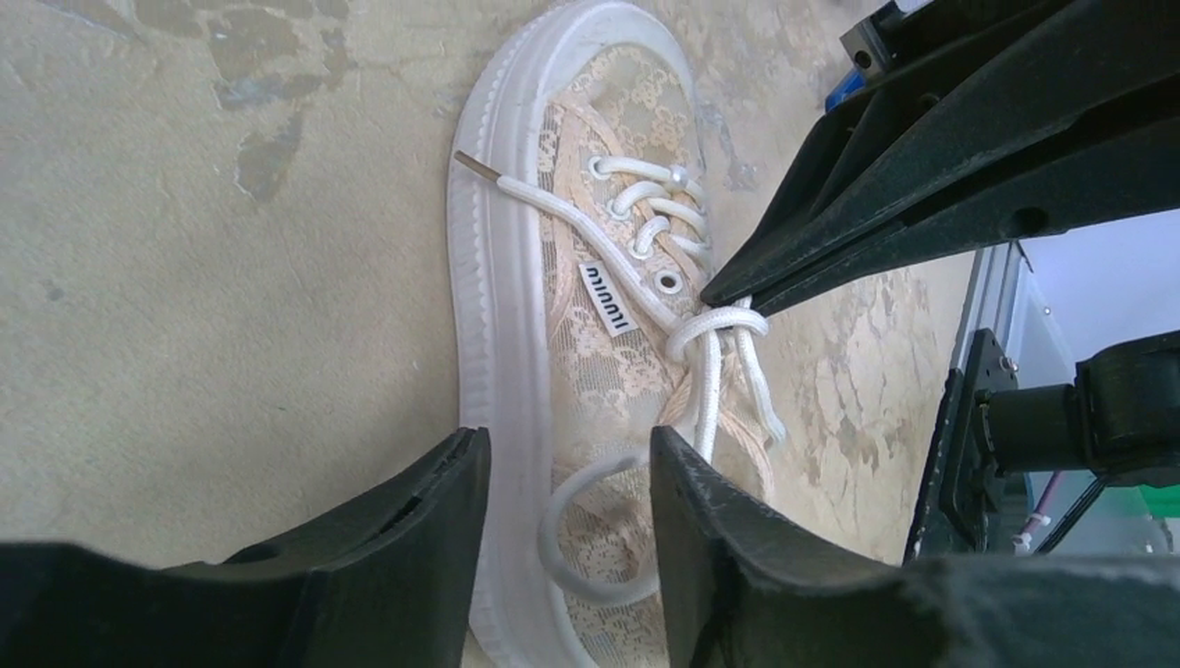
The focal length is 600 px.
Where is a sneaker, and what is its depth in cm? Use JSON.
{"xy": [600, 358], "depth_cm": 17.1}
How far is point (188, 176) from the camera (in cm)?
16.4
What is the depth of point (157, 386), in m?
0.150
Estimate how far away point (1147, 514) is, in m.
0.750
